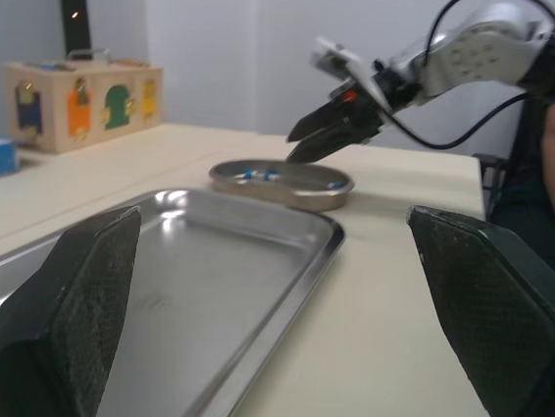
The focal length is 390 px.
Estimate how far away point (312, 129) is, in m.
0.43
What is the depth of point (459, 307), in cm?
7.9
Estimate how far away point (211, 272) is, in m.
0.32
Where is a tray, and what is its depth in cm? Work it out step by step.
Position in the image: (317, 188)
Edges: (211, 167), (346, 194)
Span in pixels = sqrt((346 - 211)**2 + (194 - 167)**2) = 138 px
Actual span ~ 17.6 cm
Distance from the camera = focal length * actual span / span in pixels = 390 * 17.6 / 138 = 49.7 cm
